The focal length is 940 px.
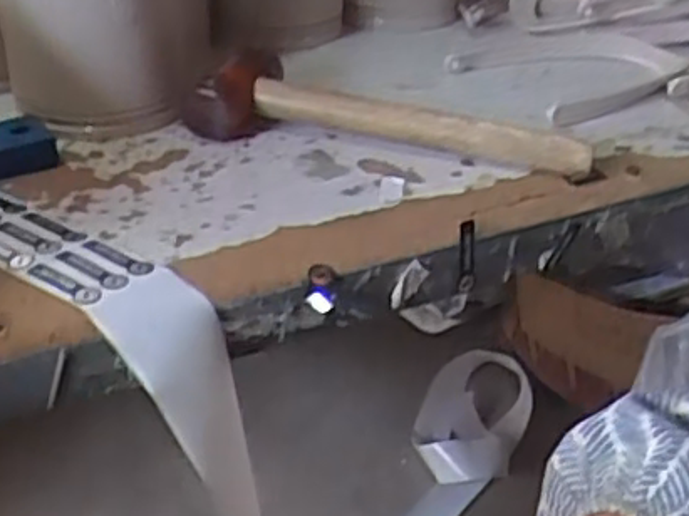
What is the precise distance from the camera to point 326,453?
1456 millimetres

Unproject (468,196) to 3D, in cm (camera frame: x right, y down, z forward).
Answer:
(8.4, -4.1, 63.3)

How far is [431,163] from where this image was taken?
2.178ft

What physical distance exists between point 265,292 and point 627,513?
0.261 metres

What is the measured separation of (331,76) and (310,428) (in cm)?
70.5

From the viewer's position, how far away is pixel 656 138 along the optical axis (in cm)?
72.8

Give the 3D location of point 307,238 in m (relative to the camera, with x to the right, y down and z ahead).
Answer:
(-0.023, -0.012, 0.579)

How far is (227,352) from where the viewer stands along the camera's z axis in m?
0.538

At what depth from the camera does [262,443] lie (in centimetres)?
140.8

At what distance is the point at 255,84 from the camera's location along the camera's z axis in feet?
2.299

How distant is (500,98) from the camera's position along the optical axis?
2.715 ft

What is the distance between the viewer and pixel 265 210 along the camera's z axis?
1.979ft

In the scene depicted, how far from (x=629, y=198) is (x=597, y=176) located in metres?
0.027

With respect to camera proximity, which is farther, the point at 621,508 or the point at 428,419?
the point at 428,419

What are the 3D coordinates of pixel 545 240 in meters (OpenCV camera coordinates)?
(0.136, -0.012, 0.634)

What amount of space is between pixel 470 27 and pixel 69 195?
48.0 cm

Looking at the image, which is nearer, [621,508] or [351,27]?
[621,508]

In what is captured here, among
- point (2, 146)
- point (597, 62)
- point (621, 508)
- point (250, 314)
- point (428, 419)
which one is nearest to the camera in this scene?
point (621, 508)

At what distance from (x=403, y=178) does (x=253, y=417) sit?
0.821m

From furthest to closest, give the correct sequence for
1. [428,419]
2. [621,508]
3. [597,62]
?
[428,419]
[597,62]
[621,508]

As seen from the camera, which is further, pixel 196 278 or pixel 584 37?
pixel 584 37

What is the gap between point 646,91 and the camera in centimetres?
81.0

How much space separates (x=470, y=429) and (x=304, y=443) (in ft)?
0.833
